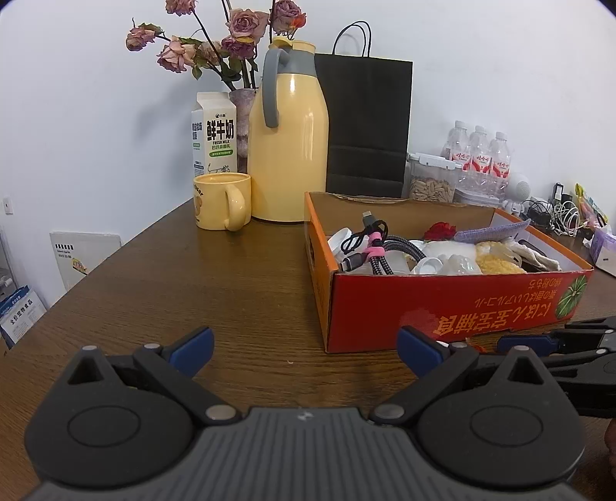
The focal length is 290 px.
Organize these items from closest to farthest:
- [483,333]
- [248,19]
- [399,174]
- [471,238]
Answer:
[483,333] < [471,238] < [248,19] < [399,174]

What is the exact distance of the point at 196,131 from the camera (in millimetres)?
501

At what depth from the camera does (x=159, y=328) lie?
0.741ft

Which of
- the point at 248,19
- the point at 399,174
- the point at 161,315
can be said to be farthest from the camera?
the point at 399,174

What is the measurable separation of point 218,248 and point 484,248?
33.4 cm

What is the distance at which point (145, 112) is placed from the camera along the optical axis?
635 mm

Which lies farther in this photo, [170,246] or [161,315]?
[170,246]

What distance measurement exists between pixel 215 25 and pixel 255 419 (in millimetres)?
817

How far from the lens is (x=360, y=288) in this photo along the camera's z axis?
0.182m

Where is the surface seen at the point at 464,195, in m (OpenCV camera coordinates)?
(0.354, -0.138, 0.563)

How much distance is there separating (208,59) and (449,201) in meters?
0.583

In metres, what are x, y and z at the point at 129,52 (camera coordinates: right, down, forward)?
(-0.509, -0.592, 0.552)

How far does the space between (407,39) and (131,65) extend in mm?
752

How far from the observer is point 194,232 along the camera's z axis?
0.429 metres

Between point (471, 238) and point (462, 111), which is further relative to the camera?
point (462, 111)

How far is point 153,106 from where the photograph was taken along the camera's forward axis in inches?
24.76

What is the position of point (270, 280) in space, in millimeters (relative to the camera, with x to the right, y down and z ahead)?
(-38, 25, 311)

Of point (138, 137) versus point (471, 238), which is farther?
point (138, 137)

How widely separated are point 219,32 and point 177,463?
812 millimetres

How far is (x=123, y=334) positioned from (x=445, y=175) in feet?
1.990

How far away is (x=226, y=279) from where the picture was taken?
0.308m

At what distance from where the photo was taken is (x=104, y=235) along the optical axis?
2.624 feet

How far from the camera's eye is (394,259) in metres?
0.271
